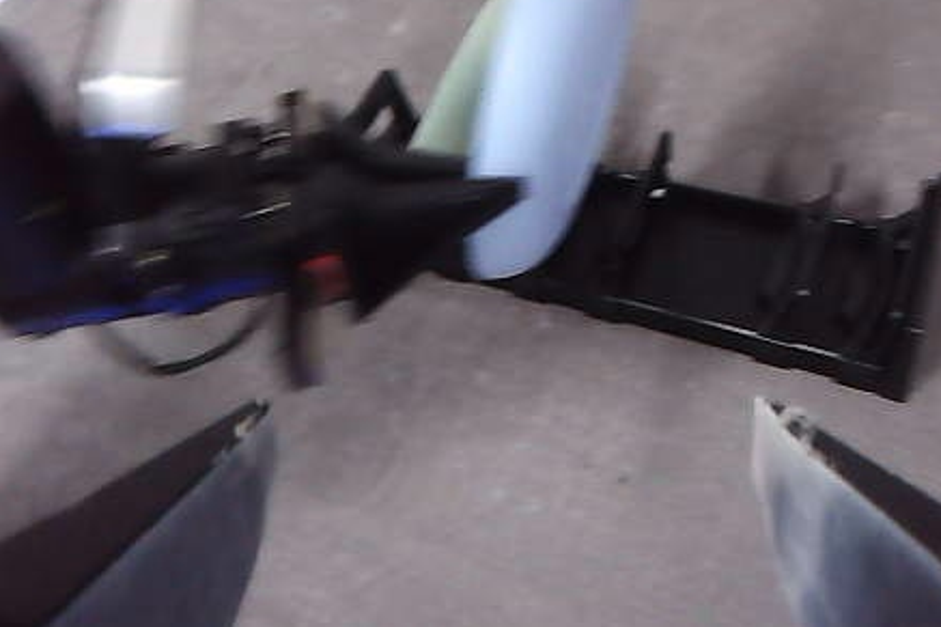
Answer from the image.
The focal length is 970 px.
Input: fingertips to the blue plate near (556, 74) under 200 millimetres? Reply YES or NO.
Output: NO
